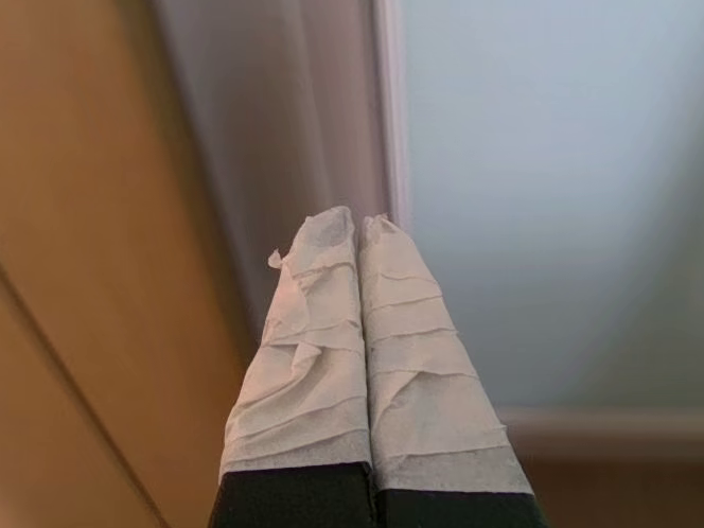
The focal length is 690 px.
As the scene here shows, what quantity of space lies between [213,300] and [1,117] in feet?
0.620

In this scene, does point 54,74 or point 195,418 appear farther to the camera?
point 195,418

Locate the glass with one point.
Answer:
[663,138]

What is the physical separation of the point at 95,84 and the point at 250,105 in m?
0.161

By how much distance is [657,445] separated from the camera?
2.735 feet

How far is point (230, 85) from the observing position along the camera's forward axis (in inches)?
19.81

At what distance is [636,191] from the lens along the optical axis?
0.606 meters

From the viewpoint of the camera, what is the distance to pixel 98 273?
478 mm

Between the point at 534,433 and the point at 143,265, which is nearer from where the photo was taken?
the point at 143,265

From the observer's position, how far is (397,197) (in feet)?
2.004

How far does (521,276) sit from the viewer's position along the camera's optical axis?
0.675 meters

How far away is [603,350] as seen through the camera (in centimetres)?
74.5

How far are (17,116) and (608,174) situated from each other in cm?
45.6

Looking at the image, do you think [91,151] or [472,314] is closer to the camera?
[91,151]

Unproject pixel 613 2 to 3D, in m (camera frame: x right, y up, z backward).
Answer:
(0.179, 0.181, -0.498)

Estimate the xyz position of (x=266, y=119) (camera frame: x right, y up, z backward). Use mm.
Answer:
(-66, 110, -524)

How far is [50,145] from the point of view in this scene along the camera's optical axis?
1.310 ft

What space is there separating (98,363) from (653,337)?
541 millimetres
